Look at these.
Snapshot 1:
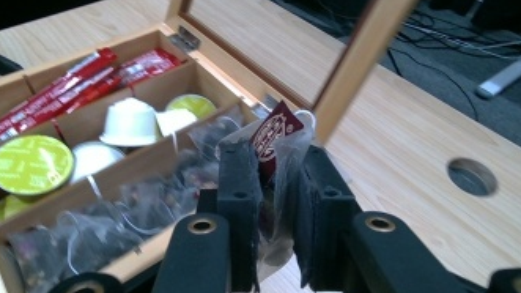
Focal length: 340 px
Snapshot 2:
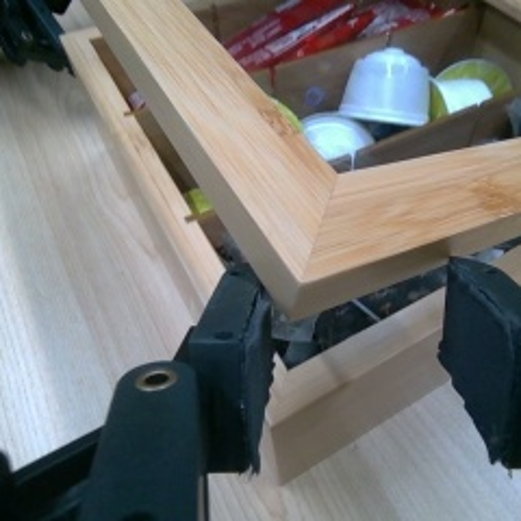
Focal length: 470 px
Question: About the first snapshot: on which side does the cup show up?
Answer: left

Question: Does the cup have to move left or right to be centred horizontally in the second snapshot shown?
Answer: left

